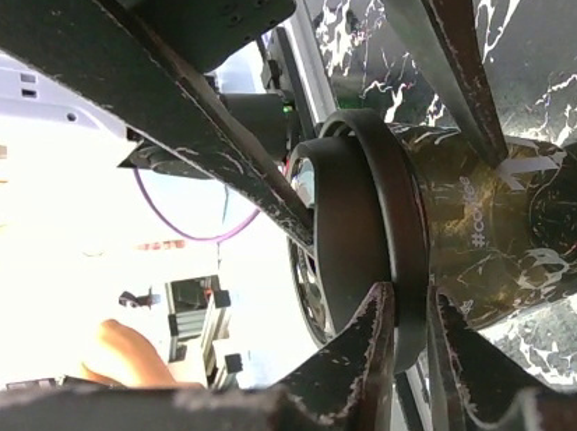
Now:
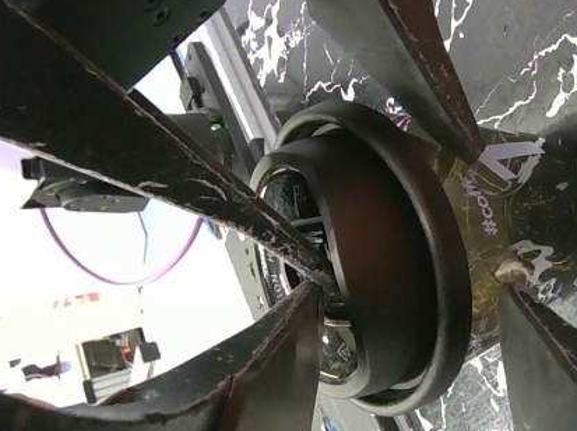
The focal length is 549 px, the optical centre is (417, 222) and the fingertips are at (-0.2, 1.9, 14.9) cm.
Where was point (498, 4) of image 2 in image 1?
[523, 37]
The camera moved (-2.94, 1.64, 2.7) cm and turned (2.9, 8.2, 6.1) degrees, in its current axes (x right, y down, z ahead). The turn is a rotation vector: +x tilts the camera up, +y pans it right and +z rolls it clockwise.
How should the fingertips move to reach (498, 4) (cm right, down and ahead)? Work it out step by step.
Match in image 1: (523, 37)
Lens distortion: small
With the camera's turn undone = (523, 37) rotated by (-2.9, -8.2, -6.1) degrees = (424, 64)
Disparity in x = 424 - 498 = -74 px
Pixels from centre = 424 - 417 = 7 px
Depth = (focal length · move right - pixels from centre · move ahead) / disparity = (549 · (-2.94) - 7 · 2.7) / (-74) = (-1614.06 - 18.9) / (-74) = -1632.96 / (-74) = 22.1 cm
Right of the camera = (x - centre x) · depth / focal length = (498 - 417) · 22.1 / 549 = 3.3 cm
Down from the camera = (y - centre y) · depth / focal length = (4 - 222) · 22.1 / 549 = -8.8 cm
From the fingertips = (right, down, depth) - fingertips = (3.3, -8.8, 22.1) - (-0.2, 1.9, 14.9) = (3.5, -10.7, 7.2) cm
Would closing now pinch that exact spot? no
